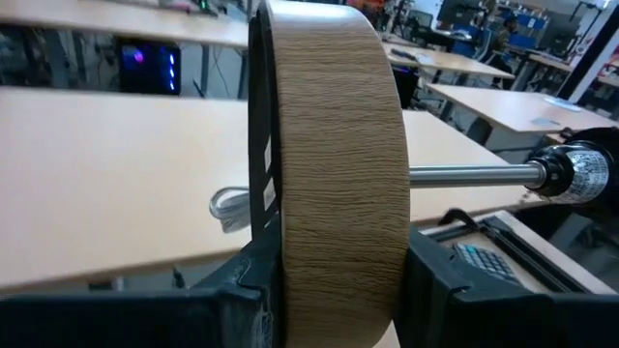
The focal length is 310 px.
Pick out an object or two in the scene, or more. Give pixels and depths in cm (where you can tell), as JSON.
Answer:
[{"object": "round wooden disc", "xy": [334, 145], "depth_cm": 8.2}, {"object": "thin metal stem", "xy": [474, 174]}]

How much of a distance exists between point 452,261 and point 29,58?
368.5 centimetres

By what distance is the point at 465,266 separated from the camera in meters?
0.07

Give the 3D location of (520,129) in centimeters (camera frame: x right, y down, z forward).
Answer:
(132.0, -30.3, 196.1)

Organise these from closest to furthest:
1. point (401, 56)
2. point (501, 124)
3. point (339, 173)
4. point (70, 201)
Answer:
point (339, 173), point (70, 201), point (501, 124), point (401, 56)

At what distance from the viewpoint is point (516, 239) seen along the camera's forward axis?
79.0cm

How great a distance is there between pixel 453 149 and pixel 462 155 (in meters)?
0.05

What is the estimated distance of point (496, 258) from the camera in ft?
2.30

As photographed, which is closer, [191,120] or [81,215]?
[81,215]

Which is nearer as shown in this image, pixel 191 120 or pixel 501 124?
pixel 191 120

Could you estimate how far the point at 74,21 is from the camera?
1.96 m

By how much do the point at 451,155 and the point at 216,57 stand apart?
115.13 inches

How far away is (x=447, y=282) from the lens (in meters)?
0.06

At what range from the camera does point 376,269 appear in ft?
0.27

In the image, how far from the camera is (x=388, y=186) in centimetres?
8.2

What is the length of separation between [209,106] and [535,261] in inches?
43.45

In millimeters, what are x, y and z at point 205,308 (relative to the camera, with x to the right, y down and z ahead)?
(-13, 16, 38)

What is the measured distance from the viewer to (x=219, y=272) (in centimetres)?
6.8
